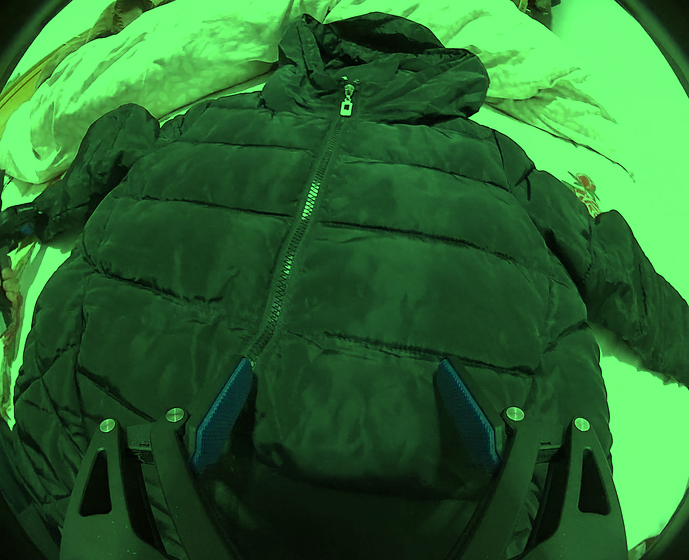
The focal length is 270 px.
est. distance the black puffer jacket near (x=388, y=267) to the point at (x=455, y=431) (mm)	99
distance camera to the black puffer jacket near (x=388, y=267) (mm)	154
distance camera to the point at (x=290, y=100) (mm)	234
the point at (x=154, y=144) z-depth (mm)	191
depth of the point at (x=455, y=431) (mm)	108
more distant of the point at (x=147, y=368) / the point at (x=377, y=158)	point at (x=377, y=158)
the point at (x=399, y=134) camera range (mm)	217
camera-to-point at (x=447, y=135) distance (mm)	219
